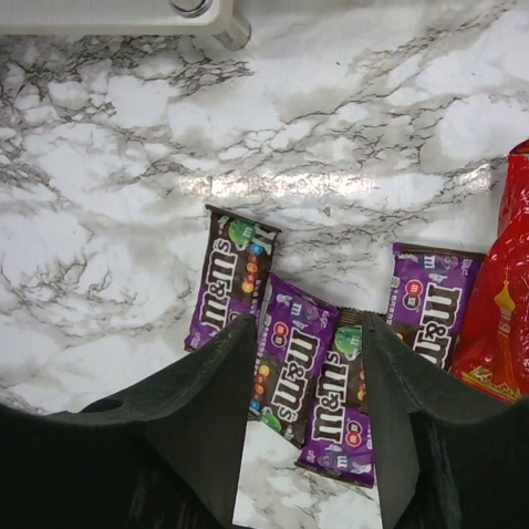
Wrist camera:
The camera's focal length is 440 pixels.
right or left: which way should the purple packet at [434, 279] be moved, in this photo, to come into line with the gripper?
Left.
Hey, if I nudge the gripper 0.2 metres forward, are the fingertips going to end up past the purple packet?
Yes.
